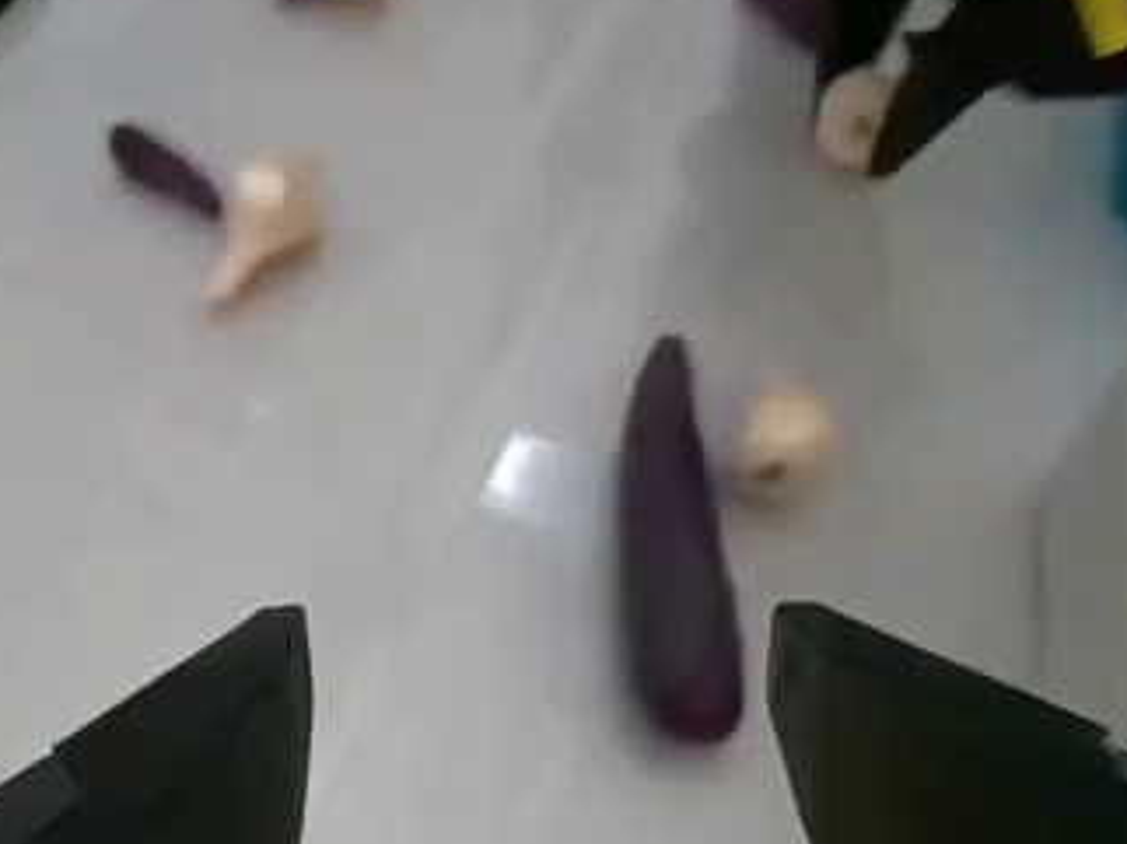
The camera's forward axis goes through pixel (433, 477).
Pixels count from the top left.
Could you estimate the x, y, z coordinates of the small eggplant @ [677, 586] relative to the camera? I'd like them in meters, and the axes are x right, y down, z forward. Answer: (0.076, 0.034, 0.352)
